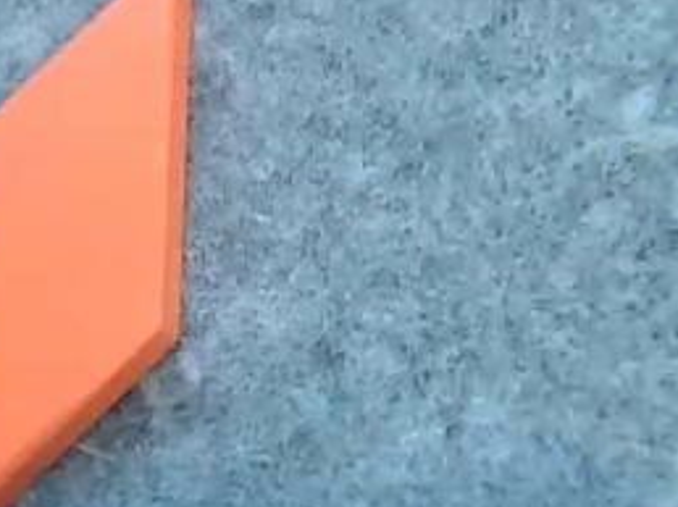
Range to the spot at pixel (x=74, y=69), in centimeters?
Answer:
The spot at pixel (x=74, y=69) appears at a camera distance of 14.8 centimeters.
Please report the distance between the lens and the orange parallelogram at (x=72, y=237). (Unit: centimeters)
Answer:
The z-distance from the camera to the orange parallelogram at (x=72, y=237) is 14.3 centimeters.
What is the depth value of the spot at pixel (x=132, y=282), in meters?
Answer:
The depth of the spot at pixel (x=132, y=282) is 0.140 meters.
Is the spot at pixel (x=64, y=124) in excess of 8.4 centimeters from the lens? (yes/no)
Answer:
Yes
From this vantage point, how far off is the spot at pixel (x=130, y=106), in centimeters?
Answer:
Along the camera's viewing axis, the spot at pixel (x=130, y=106) is 14.6 centimeters out.
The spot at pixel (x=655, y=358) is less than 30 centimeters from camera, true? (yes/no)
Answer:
Yes
